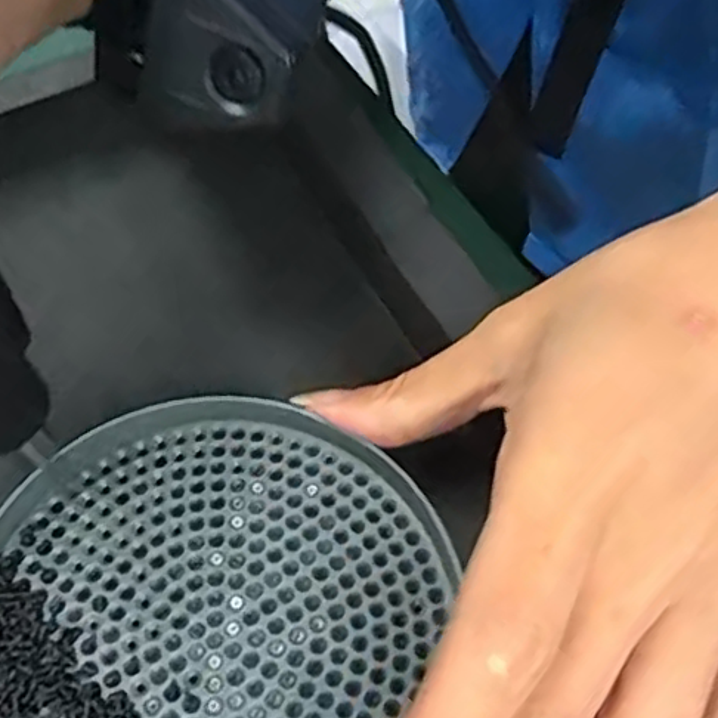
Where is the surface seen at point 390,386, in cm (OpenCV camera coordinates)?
(0.7, 0.7, 19.8)

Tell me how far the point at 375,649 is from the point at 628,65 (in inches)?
14.60

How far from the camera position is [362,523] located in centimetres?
20.3

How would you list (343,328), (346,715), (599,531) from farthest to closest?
(343,328) > (346,715) > (599,531)

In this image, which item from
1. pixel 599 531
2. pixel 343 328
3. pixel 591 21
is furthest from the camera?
pixel 591 21

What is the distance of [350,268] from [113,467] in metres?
0.093

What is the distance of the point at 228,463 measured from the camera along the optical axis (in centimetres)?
21.1

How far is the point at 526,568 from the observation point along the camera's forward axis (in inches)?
5.42

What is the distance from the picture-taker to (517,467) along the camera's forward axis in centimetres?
14.9

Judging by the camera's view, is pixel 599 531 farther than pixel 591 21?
No

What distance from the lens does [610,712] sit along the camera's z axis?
14.9 cm

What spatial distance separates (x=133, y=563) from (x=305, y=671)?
49 mm

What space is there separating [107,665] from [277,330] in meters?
0.105

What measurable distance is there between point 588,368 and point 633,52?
0.348m

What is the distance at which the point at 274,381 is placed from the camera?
0.788ft

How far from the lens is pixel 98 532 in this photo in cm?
20.1

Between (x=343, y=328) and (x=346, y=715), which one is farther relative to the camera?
(x=343, y=328)

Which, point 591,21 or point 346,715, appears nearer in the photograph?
point 346,715

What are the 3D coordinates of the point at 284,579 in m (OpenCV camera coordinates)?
(-0.018, 0.053, 0.195)

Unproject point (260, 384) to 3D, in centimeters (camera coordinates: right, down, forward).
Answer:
(-2.9, 0.8, 24.0)

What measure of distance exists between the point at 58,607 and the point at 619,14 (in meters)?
0.394

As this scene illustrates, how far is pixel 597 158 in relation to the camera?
0.498 m

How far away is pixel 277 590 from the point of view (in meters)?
0.194
